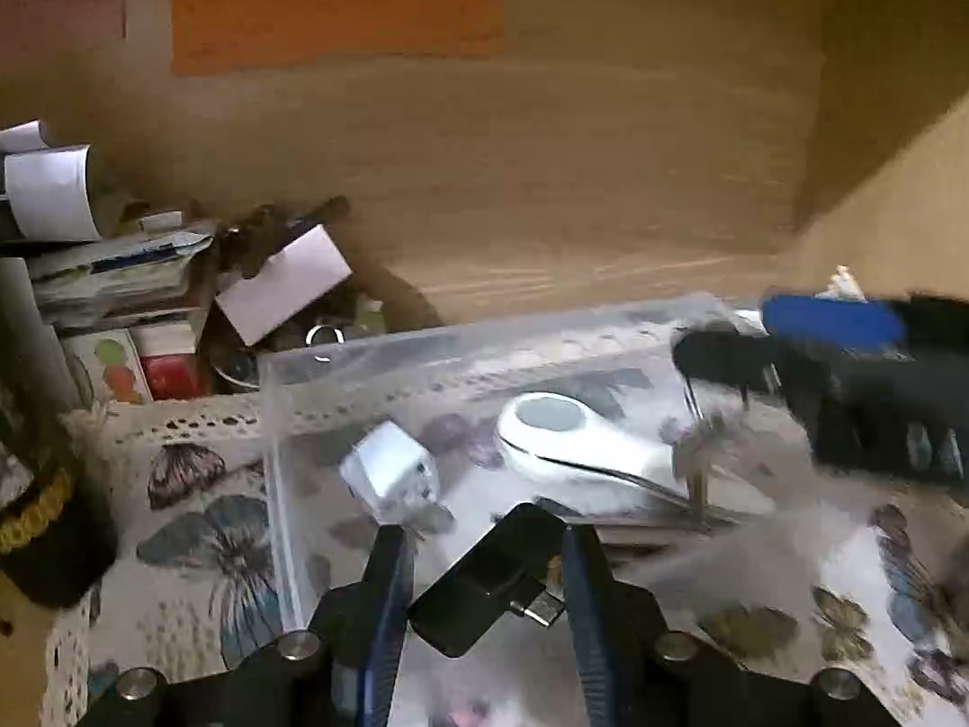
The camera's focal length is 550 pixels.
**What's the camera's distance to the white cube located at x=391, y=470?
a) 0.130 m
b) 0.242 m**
b

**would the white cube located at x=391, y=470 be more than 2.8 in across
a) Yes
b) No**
b

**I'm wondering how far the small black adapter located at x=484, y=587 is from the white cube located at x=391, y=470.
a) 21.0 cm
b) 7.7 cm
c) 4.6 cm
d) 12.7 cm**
d

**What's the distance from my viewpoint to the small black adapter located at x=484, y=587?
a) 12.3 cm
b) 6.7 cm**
a

